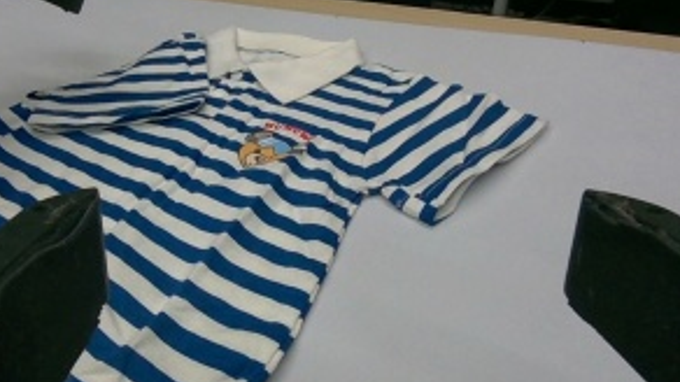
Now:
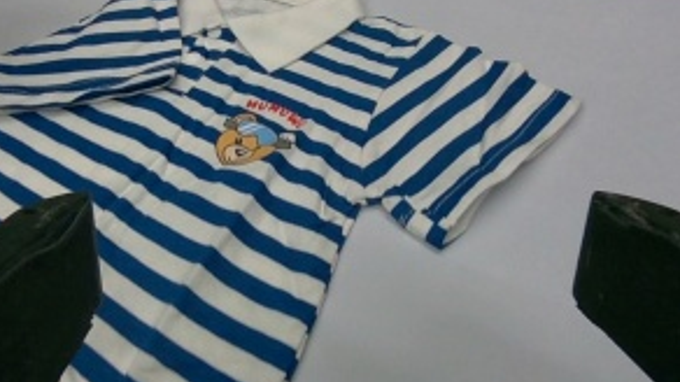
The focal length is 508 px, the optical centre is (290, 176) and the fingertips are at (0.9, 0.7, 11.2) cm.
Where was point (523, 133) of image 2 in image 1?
[500, 142]
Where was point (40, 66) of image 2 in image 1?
[87, 97]
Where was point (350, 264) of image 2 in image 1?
[355, 236]
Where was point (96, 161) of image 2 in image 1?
[134, 165]
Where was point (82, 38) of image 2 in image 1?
[124, 77]
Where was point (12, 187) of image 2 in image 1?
[60, 183]
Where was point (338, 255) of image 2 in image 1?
[345, 229]
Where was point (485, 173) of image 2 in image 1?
[468, 167]
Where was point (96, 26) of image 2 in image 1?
[136, 69]
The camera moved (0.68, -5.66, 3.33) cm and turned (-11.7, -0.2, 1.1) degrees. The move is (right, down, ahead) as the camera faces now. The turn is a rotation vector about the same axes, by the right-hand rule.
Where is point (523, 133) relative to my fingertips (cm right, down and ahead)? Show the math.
In image 1: (500, 142)
Lens distortion: small
Corrected for the turn = (500, 142) rotated by (11.7, 0.2, -1.1) degrees = (508, 30)
Shift in y = 30 - 133 = -103 px
Pixels from centre = 30 - 176 = -146 px
Depth = (focal length * move down - pixels from centre * move ahead) / shift = (508 * (-5.66) - (-146) * 3.33) / (-103) = (-2875.28 - (-486.18)) / (-103) = -2389.1 / (-103) = 23.2 cm
Right of the camera = (x - centre x) * depth / focal length = (523 - 290) * 23.2 / 508 = 10.6 cm
Down from the camera = (y - centre y) * depth / focal length = (133 - 176) * 23.2 / 508 = -2.0 cm
From the fingertips = (right, down, depth) - fingertips = (10.6, -2.0, 23.2) - (0.9, 0.7, 11.2) = (9.7, -2.7, 12.0) cm
If I closed now, would that point be between the fingertips? no
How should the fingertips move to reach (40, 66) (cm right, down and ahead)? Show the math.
In image 1: (87, 97)
Lens distortion: small
Corrected for the turn = (87, 97) rotated by (11.7, 0.2, -1.1) degrees = (76, -10)
Shift in y = -10 - 66 = -76 px
Pixels from centre = -10 - 176 = -186 px
Depth = (focal length * move down - pixels from centre * move ahead) / shift = (508 * (-5.66) - (-186) * 3.33) / (-76) = (-2875.28 - (-619.38)) / (-76) = -2255.9 / (-76) = 29.7 cm
Right of the camera = (x - centre x) * depth / focal length = (40 - 290) * 29.7 / 508 = -14.6 cm
Down from the camera = (y - centre y) * depth / focal length = (66 - 176) * 29.7 / 508 = -6.4 cm
From the fingertips = (right, down, depth) - fingertips = (-14.6, -6.4, 29.7) - (0.9, 0.7, 11.2) = (-15.5, -7.1, 18.5) cm
If I closed now, would that point be between the fingertips? no
